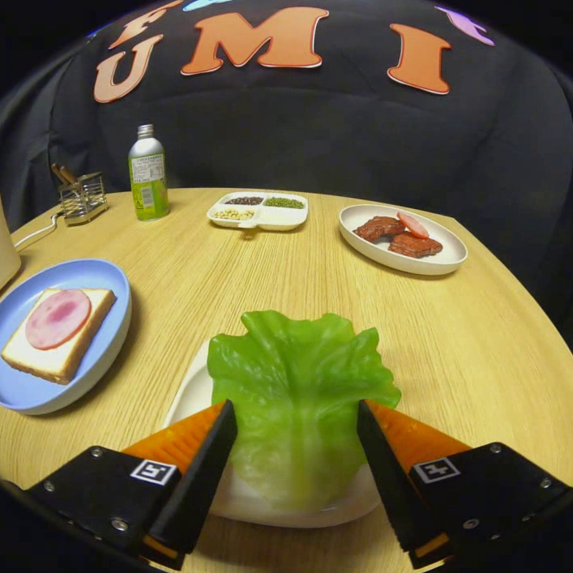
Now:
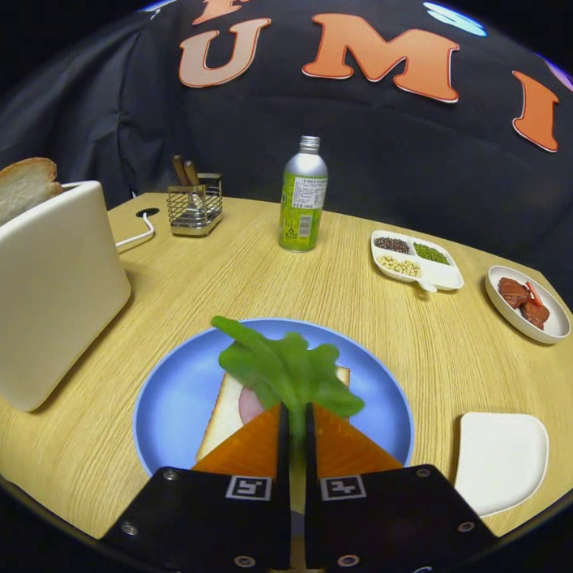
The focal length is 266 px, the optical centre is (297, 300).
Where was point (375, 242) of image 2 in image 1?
[226, 202]
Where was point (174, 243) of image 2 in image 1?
[66, 231]
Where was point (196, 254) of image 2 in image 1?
[75, 235]
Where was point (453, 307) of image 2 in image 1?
[284, 244]
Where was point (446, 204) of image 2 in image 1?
[326, 162]
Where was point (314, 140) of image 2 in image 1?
[148, 127]
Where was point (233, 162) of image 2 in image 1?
hidden
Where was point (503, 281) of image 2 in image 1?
[374, 219]
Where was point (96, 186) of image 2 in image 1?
[0, 193]
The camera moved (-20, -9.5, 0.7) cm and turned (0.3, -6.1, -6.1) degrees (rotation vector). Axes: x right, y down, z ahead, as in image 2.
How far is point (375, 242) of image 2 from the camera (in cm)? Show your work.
In image 1: (226, 202)
Lens distortion: too large to triangulate
Depth by eye ≈ 45.4 cm
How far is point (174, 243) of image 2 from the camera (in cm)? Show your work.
In image 1: (66, 231)
Lens distortion: too large to triangulate
Depth by eye ≈ 40.2 cm
